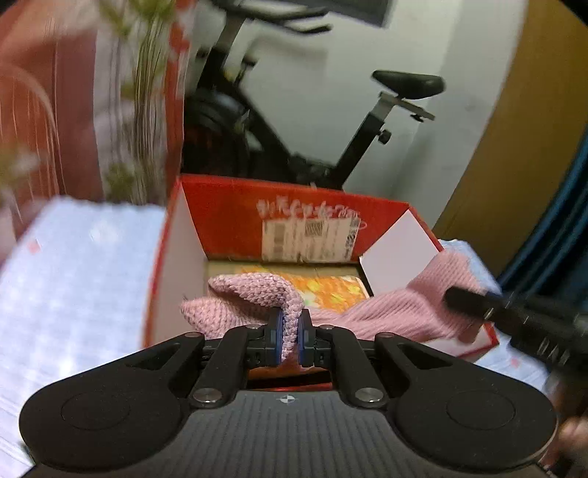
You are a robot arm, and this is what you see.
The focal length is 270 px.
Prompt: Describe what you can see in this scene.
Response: A black gripper is in front of an open red cardboard box with pink fabric draped across it. The box sits on a pale surface, with an exercise bike and a white wall behind it. There are tall plant stems on the left and a dark curtain on the right.

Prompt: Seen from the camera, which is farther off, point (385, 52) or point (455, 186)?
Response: Point (385, 52).

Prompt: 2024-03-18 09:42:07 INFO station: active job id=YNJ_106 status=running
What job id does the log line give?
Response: The job id is YNJ_106.

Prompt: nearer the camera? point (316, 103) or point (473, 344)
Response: Point (473, 344).

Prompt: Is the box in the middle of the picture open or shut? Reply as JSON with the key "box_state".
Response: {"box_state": "open"}

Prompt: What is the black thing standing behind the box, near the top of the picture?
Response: An exercise bike

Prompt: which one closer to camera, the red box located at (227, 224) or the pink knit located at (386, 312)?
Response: The pink knit.

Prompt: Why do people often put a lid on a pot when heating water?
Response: A lid keeps the heat in, so the water boils sooner.

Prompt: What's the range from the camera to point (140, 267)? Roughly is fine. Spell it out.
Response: Thirty-four centimetres.

